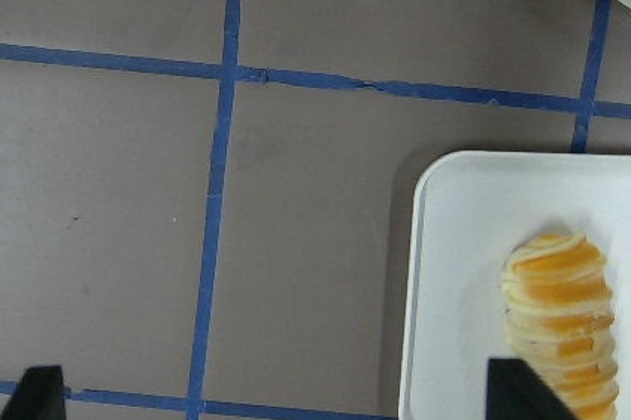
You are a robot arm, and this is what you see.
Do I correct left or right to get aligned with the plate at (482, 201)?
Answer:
Right.
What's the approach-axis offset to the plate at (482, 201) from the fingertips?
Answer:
0.304 m.
